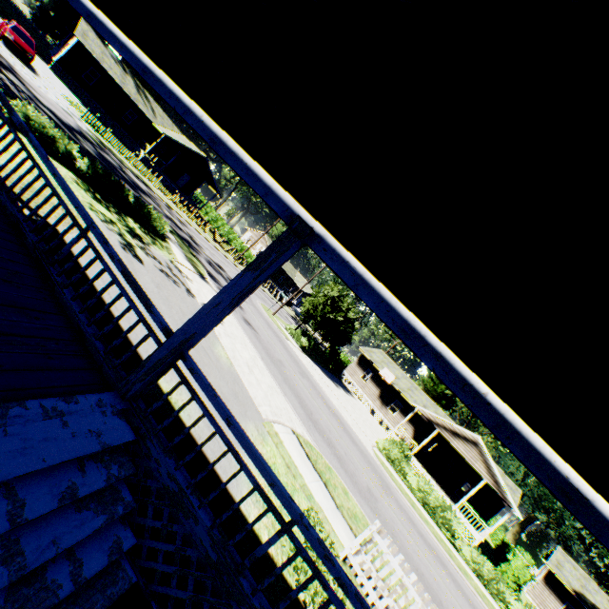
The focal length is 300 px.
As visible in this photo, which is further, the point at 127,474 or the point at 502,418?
the point at 127,474

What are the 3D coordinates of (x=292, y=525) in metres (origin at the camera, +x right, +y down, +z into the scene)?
(-0.13, 2.41, 3.32)

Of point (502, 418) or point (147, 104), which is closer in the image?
point (502, 418)

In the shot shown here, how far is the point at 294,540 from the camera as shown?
3277mm

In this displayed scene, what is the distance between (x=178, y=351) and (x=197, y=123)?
3.51 m

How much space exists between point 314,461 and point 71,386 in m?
8.76

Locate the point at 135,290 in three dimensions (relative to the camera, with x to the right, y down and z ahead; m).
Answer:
(-2.38, -0.19, 4.29)

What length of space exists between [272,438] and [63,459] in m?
7.14

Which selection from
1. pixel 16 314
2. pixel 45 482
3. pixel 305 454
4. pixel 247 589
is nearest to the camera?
pixel 45 482

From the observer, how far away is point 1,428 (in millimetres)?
2549

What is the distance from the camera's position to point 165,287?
454 inches

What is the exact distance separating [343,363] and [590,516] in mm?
38184

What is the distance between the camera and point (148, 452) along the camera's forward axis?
3775mm

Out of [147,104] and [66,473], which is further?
[147,104]

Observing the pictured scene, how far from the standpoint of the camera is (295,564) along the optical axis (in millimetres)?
5816

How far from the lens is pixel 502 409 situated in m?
3.17

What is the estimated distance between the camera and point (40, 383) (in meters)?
3.26

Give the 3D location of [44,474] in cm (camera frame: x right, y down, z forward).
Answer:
(-235, 154, 275)

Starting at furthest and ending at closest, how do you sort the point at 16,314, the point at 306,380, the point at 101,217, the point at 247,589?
the point at 306,380, the point at 101,217, the point at 16,314, the point at 247,589

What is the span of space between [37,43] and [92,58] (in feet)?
68.4

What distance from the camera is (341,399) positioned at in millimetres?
26719

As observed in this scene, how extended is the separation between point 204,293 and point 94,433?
41.3 feet

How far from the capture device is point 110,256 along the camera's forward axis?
4496 millimetres
